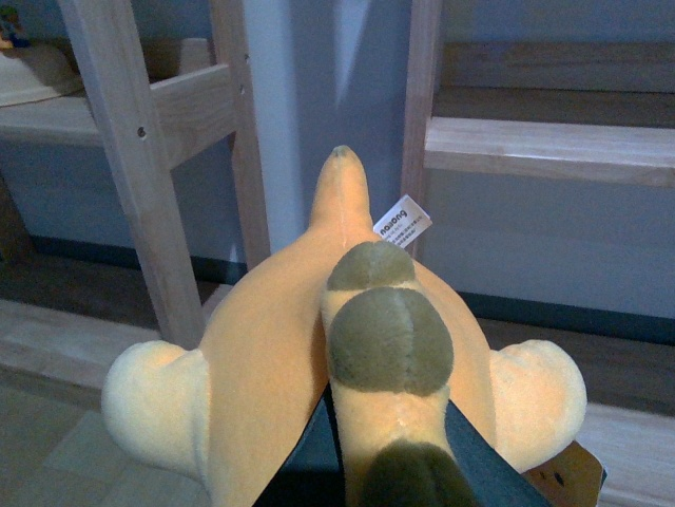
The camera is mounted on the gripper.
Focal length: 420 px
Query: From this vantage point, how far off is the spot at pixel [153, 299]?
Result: 503 millimetres.
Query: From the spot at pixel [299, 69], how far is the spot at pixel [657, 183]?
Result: 460 millimetres.
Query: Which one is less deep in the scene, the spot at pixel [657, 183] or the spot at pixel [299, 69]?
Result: The spot at pixel [657, 183].
